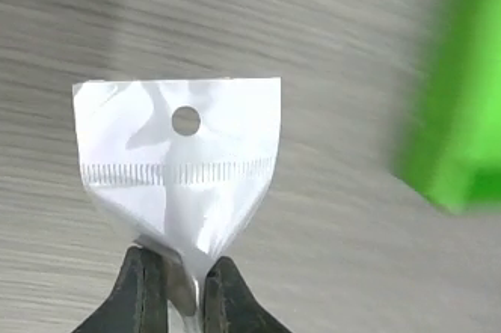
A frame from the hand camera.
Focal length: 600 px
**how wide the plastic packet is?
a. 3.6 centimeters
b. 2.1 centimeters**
a

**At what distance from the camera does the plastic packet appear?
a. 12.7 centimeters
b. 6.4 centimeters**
a

